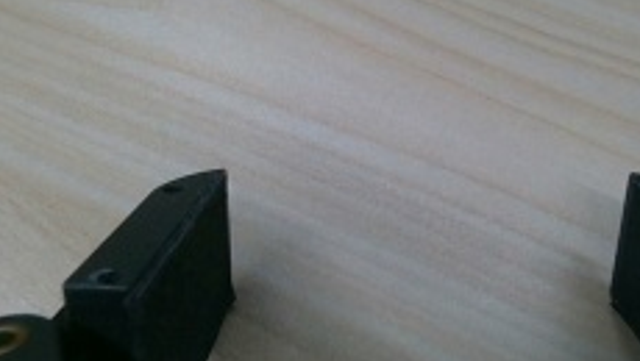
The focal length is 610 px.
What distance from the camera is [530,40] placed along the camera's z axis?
5.21 inches

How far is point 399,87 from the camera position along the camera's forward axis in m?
0.128

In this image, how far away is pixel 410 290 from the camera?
0.107 m

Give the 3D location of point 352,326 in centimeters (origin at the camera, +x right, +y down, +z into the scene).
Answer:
(0.6, 2.5, 10.4)

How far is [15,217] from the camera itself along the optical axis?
0.118 meters

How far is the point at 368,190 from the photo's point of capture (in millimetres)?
116

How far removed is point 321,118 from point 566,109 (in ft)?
0.168

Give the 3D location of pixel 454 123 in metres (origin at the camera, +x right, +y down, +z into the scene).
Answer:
(0.028, -0.012, 0.123)

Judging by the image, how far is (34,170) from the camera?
0.123m

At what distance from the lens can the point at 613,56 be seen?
0.129 m

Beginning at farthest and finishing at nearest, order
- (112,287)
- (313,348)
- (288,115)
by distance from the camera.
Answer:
(288,115)
(313,348)
(112,287)

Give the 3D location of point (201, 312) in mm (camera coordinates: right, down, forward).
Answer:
(-15, 17, 82)

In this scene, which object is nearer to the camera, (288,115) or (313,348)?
(313,348)

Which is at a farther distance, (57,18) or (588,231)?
(57,18)

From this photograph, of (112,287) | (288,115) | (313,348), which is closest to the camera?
(112,287)

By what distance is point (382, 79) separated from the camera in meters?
0.129

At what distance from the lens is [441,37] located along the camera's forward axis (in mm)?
134

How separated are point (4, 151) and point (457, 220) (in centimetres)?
9.1

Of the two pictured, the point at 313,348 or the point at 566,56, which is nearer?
the point at 313,348

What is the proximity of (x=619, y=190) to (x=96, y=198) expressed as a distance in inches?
3.97

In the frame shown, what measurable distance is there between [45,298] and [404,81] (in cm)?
8.0

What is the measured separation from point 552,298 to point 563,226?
0.57 inches

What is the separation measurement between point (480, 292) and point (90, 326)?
0.218ft
